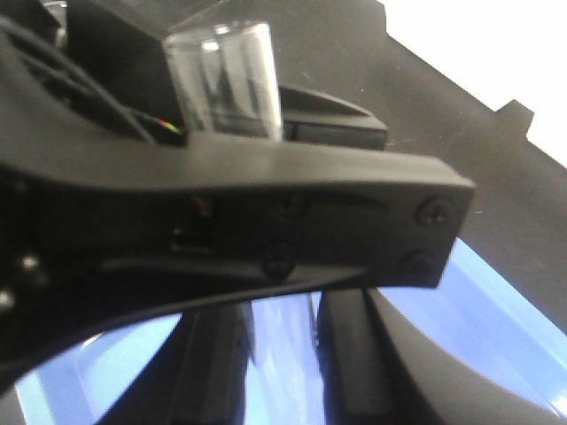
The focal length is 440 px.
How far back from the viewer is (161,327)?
304 millimetres

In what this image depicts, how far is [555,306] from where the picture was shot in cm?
28.4

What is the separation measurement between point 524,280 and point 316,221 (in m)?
0.280

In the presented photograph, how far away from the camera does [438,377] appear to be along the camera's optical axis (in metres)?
0.067

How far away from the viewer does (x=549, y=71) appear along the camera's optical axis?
11.30 inches

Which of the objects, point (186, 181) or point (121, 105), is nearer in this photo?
point (186, 181)

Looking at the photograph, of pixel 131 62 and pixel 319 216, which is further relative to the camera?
pixel 131 62

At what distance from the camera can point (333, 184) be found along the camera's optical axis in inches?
2.47

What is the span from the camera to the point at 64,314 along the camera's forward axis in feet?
0.198

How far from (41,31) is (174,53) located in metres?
0.073

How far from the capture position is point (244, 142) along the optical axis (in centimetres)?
6.9

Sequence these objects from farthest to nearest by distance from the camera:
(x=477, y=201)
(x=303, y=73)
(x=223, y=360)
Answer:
1. (x=303, y=73)
2. (x=477, y=201)
3. (x=223, y=360)

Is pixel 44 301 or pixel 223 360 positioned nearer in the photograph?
pixel 44 301

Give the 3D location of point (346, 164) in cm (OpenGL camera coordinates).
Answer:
(0.9, 0.6, -6.8)

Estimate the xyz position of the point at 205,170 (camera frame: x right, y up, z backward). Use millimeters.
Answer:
(-11, 4, -61)

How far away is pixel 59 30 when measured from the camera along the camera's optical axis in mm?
126

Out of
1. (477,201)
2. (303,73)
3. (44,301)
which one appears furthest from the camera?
(303,73)

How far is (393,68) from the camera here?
0.405m

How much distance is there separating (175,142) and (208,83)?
0.047m

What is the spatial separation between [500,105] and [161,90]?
32.2 centimetres

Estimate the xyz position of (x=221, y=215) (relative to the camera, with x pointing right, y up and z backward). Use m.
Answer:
(-0.009, -0.002, -0.061)

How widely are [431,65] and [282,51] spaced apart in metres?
0.141
